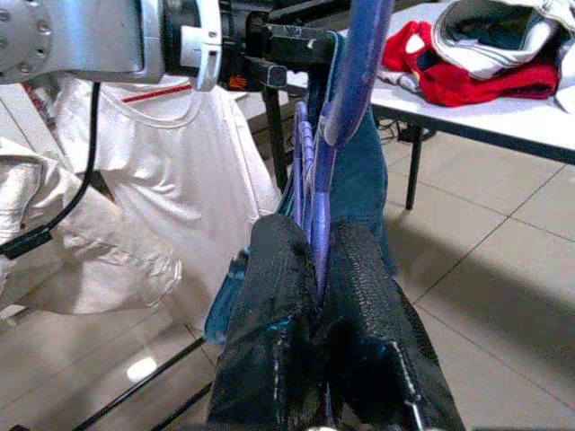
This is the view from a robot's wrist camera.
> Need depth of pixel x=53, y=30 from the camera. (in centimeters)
About 18.9 cm.
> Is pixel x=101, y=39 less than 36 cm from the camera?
Yes.
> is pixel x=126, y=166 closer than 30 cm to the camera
No.
